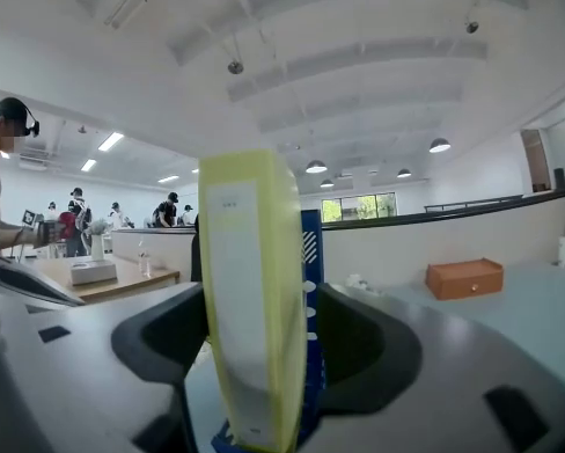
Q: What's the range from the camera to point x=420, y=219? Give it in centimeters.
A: 58.8 cm
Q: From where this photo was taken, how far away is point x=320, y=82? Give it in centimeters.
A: 266.8 cm
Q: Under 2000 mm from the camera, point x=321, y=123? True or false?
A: False
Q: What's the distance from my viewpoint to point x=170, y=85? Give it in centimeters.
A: 180.8 cm
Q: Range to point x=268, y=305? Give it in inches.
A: 3.1 in
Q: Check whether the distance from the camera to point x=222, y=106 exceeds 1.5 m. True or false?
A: True
